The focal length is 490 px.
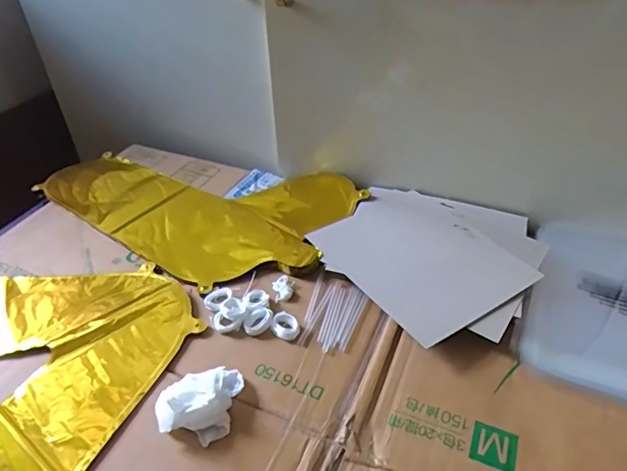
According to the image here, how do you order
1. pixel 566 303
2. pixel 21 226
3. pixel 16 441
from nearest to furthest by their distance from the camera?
pixel 16 441 < pixel 566 303 < pixel 21 226

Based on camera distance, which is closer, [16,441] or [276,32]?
[16,441]

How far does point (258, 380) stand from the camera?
0.426 meters

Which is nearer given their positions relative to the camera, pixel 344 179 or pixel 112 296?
pixel 112 296

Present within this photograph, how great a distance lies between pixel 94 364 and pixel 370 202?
1.164 feet

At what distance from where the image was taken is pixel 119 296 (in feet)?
1.640

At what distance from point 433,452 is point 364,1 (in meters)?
0.502

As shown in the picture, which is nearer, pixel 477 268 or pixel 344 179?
pixel 477 268

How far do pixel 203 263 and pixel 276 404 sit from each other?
0.633ft

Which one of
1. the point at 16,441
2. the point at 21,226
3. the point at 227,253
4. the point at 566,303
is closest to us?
the point at 16,441

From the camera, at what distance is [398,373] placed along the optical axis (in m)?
0.432

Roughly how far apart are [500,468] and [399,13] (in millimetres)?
522

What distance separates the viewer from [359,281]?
0.513 m

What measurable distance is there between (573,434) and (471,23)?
1.693 feet

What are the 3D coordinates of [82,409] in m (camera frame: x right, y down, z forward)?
(-0.191, 0.144, 0.406)

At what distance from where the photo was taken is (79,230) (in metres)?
0.598

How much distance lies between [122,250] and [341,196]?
0.271 meters

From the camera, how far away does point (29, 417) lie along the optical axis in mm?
399

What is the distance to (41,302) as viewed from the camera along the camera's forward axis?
49.6 centimetres

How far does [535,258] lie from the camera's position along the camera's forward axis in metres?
0.525

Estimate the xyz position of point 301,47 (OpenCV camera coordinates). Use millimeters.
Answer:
(-15, -228, 592)

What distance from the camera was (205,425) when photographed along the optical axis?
0.386m

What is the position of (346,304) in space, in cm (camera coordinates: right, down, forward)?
(3.4, 7.0, 49.5)
